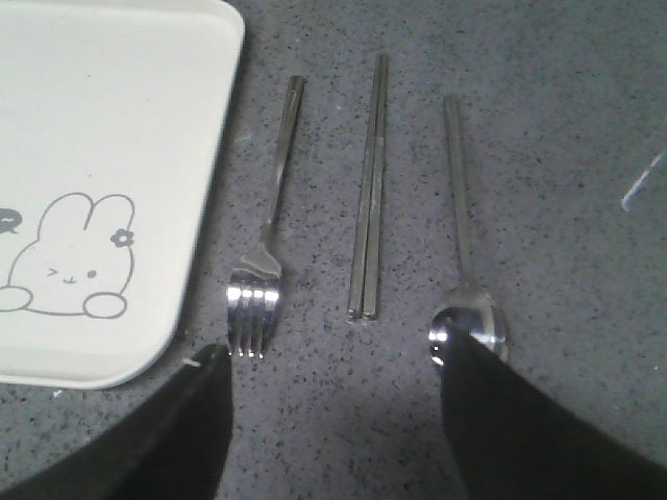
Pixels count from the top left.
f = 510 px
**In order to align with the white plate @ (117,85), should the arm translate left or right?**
I'd say left.

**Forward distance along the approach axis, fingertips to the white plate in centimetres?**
Approx. 24.2 cm.

